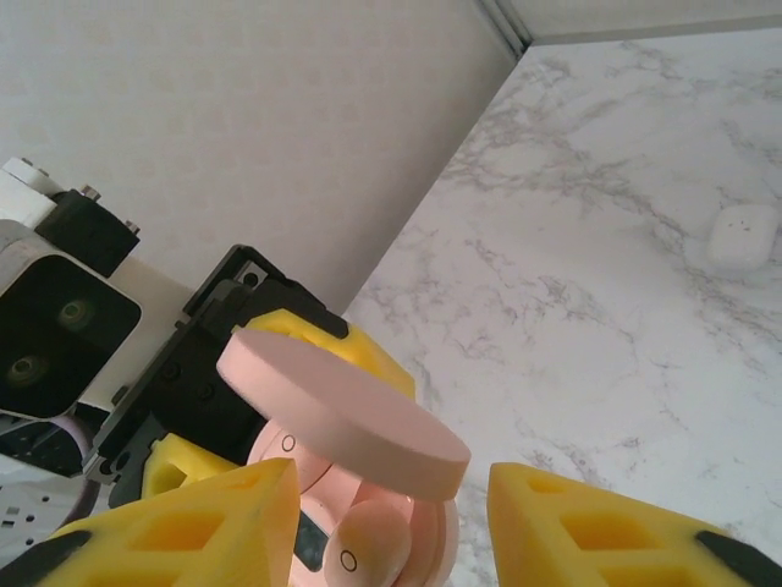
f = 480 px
the pink earbud near (368, 549) distance to camera: 97 mm
TCP lateral offset to the pink earbud near (368, 549): 6 mm left
